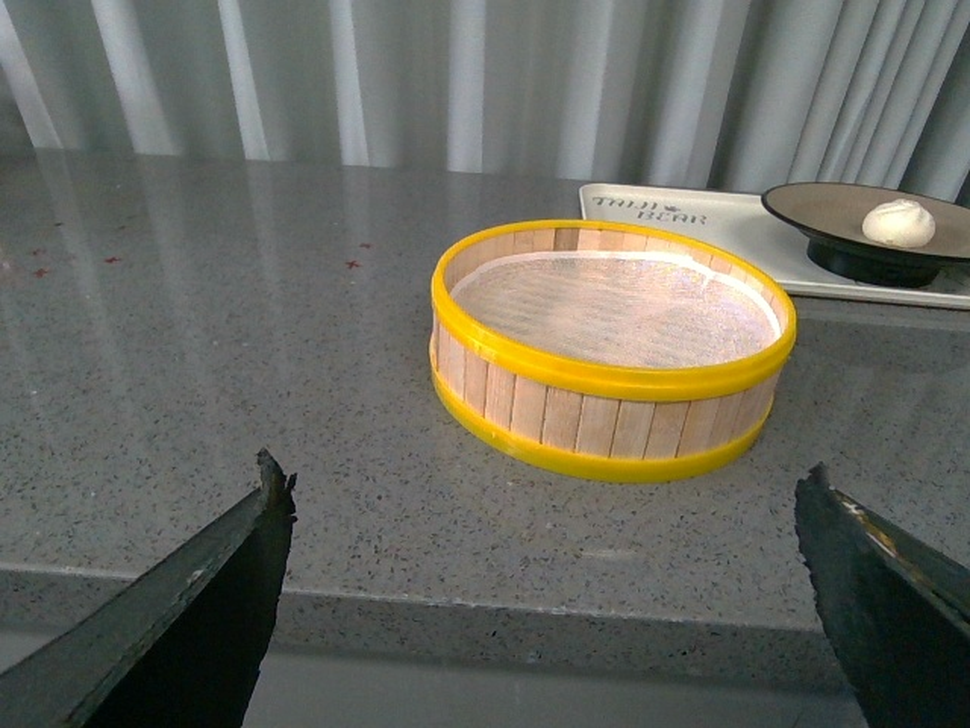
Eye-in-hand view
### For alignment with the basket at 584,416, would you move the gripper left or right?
From what I can see, right.

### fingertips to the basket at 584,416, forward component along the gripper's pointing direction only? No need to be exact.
Close to 17 centimeters.

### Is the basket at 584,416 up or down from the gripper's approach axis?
Move the gripper down.

